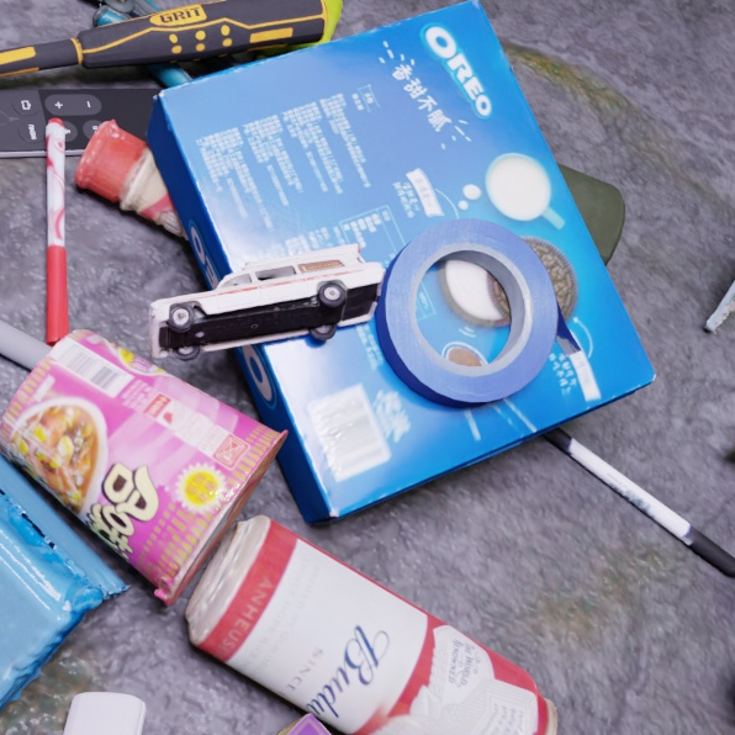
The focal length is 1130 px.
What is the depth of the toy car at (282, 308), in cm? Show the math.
Edges: (150, 328), (382, 283)
Physical size across the view ~ 11.3 cm
Size in pixels = sqrt((382 - 150)**2 + (328 - 283)**2) = 236 px
Depth = focal length * physical size / size in pixels = 1130 * 11.3 / 236 = 54.1 cm
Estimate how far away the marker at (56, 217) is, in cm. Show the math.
Edges: (57, 118), (57, 341)
Physical size across the view ~ 12.2 cm
Size in pixels = 341 - 118 = 223 px
Depth = focal length * physical size / size in pixels = 1130 * 12.2 / 223 = 61.8 cm
